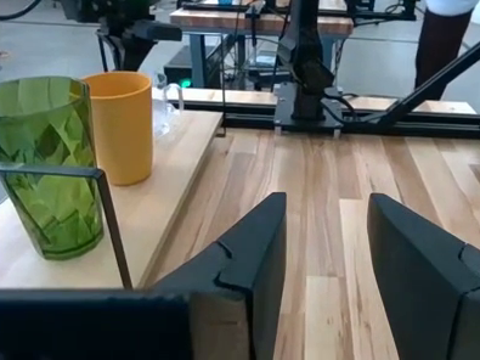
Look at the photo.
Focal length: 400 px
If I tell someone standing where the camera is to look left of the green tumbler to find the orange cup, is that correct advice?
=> no
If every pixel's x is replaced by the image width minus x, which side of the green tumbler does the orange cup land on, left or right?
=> left
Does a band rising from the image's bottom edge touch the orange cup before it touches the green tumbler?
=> yes
